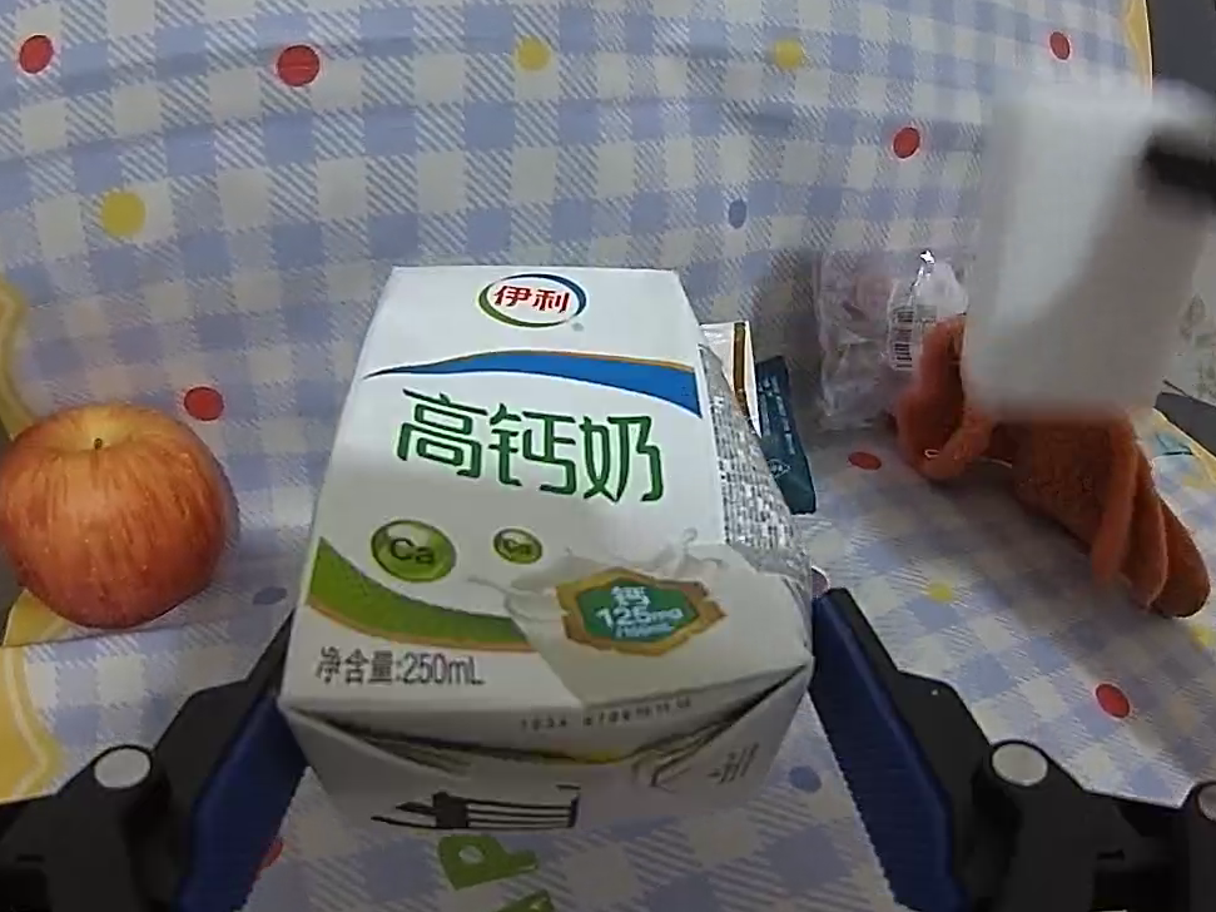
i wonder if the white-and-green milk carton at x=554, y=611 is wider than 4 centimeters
yes
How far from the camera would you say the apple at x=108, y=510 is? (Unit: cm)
Depth: 19.8 centimeters.
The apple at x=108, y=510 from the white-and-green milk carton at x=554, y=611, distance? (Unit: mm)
They're about 167 millimeters apart.
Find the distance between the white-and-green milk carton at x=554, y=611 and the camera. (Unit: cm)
Maybe 9.7 centimeters.
